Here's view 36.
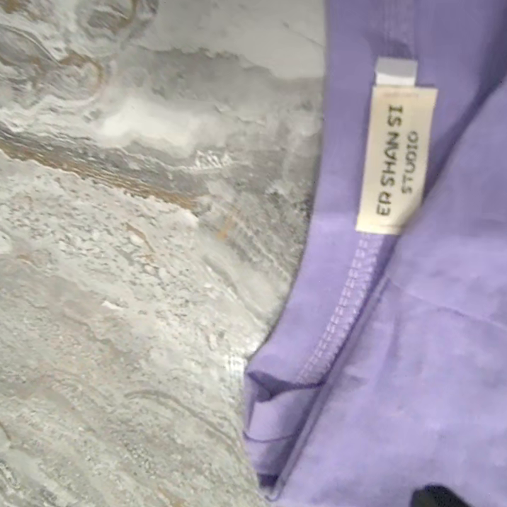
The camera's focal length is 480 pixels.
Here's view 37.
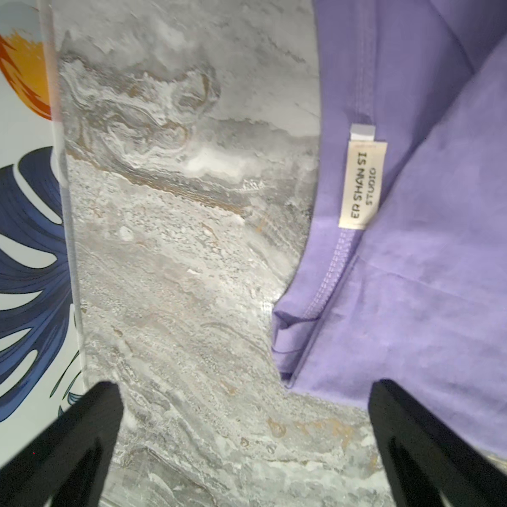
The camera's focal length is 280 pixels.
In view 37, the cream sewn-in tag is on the right.
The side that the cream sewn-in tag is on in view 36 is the right.
